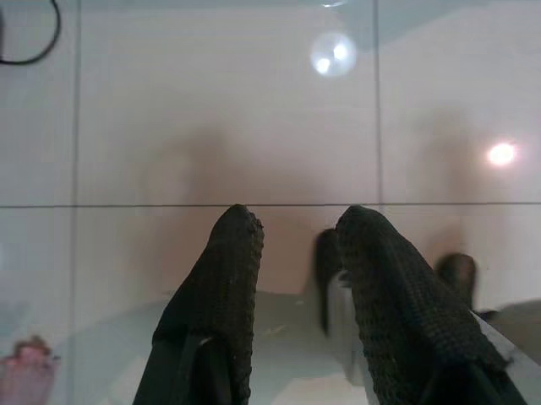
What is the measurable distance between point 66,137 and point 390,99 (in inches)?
24.71

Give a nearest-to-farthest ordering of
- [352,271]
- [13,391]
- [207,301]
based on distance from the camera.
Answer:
[207,301]
[352,271]
[13,391]

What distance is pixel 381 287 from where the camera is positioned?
2.68 inches

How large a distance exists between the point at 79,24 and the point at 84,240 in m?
0.423

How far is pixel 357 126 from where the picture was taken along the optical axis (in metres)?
0.638

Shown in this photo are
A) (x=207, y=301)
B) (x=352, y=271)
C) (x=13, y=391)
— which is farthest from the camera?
(x=13, y=391)

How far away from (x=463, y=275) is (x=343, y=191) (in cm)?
25.4

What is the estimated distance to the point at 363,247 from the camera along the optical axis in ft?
0.263

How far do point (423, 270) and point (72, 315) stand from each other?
720 mm

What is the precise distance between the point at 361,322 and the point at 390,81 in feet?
2.142

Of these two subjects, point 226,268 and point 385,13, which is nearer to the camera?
point 226,268

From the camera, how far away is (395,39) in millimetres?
654

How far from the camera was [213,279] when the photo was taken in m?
0.067

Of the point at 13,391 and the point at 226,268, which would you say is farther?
the point at 13,391

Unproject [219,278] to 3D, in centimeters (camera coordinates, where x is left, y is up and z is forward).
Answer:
(1.1, -1.5, 6.8)

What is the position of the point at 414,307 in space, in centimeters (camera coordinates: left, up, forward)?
(-2.5, -1.9, 6.1)

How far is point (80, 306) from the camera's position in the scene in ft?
2.077

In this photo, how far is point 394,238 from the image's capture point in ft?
0.255

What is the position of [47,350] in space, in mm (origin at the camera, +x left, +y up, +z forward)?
(419, -277, 624)

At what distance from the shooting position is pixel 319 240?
24.35 inches

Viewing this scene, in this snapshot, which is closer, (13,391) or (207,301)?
(207,301)

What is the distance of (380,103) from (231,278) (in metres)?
0.643

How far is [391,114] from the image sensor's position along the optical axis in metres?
0.641
